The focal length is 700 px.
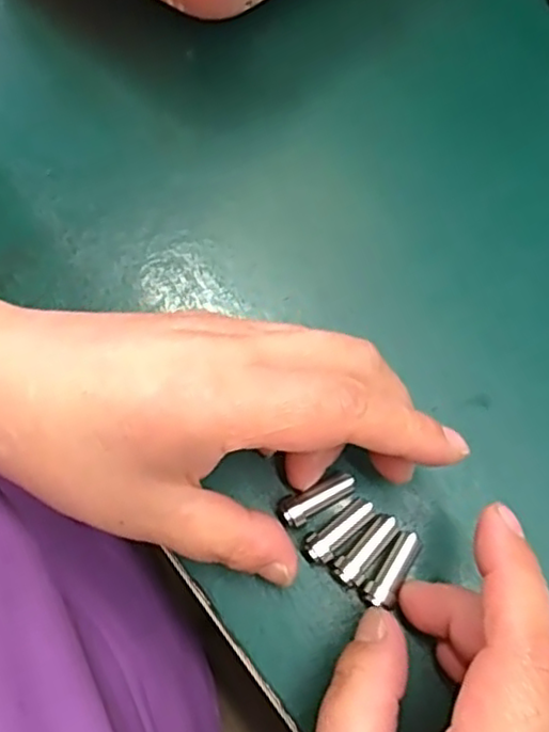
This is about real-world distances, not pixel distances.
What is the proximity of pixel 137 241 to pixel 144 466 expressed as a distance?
116 millimetres

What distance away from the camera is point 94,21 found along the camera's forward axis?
30.3 cm

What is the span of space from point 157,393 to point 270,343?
0.036 meters

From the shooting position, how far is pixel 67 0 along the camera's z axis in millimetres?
307

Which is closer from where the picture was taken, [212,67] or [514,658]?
[514,658]

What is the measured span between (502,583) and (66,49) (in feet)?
0.896

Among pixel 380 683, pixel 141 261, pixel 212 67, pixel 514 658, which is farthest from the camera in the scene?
pixel 212 67

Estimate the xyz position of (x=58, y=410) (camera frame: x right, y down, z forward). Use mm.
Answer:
(-60, 12, 191)

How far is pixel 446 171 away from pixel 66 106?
16.3 centimetres

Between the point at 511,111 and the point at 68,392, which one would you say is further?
the point at 511,111

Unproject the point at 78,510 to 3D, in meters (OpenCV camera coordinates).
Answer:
(-0.056, 0.041, 0.200)

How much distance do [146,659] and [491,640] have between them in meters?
0.200

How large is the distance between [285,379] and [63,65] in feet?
0.648

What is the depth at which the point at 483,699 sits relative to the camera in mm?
173

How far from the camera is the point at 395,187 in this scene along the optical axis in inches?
11.23

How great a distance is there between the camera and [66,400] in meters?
0.191

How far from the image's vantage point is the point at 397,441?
199 mm

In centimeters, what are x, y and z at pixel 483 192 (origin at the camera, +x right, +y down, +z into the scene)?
(8.5, -7.1, 28.4)

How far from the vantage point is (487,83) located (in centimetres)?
29.2

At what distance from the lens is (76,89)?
0.297 meters

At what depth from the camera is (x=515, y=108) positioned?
0.955 feet

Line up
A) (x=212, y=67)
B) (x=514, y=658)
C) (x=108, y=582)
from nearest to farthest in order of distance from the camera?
(x=514, y=658), (x=212, y=67), (x=108, y=582)

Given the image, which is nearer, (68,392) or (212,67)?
(68,392)
